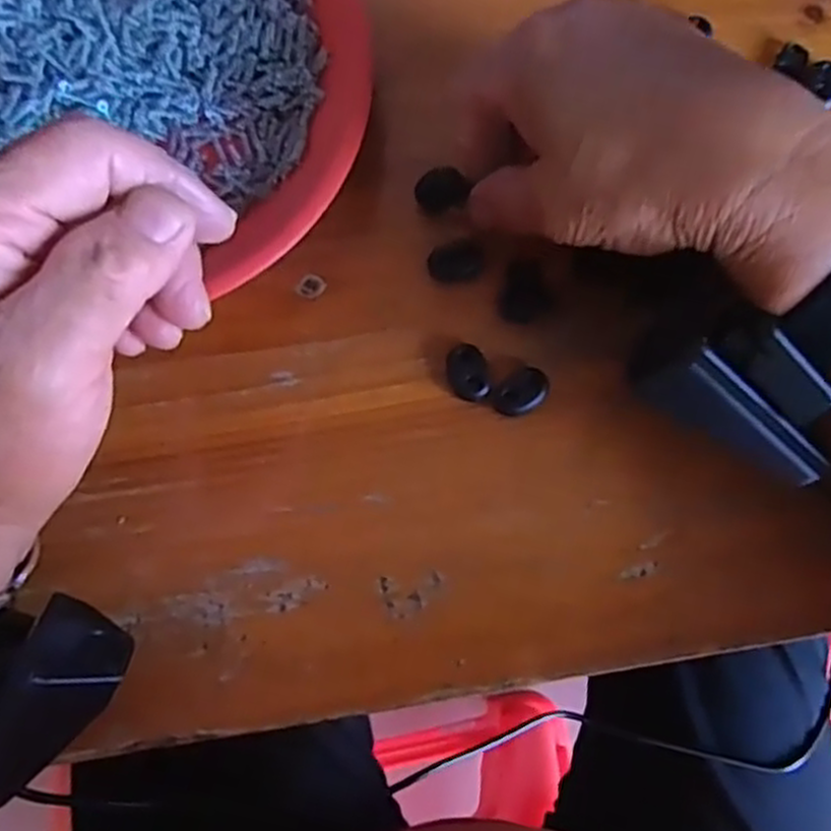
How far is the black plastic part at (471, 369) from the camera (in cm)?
29.8
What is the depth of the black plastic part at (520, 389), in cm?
29.7
